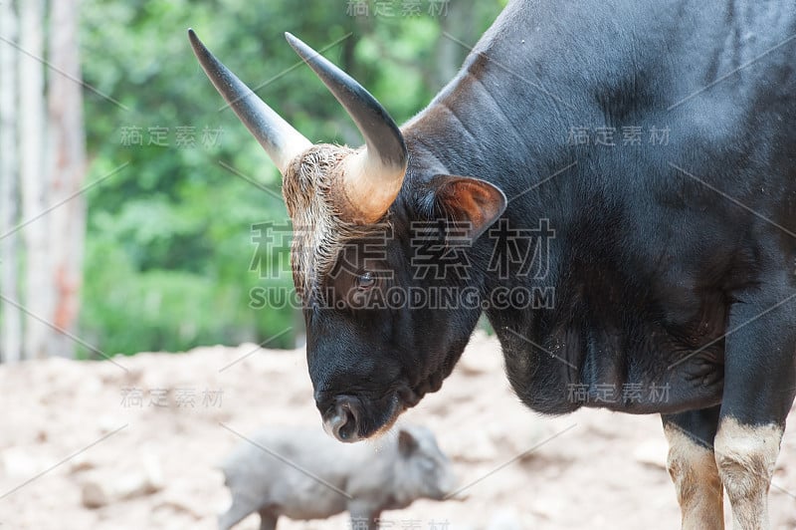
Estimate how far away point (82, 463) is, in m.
13.273
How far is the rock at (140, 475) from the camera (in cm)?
1268.7
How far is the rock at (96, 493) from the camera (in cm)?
1254.7
